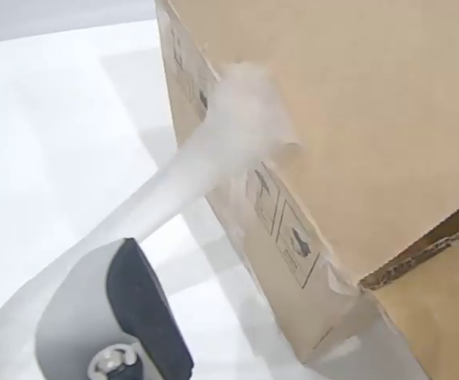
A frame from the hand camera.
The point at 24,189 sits 14.7 in from the camera.
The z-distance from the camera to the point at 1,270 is 13.0 in.
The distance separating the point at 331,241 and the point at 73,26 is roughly 60.0 in.
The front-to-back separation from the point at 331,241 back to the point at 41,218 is 7.7 in.
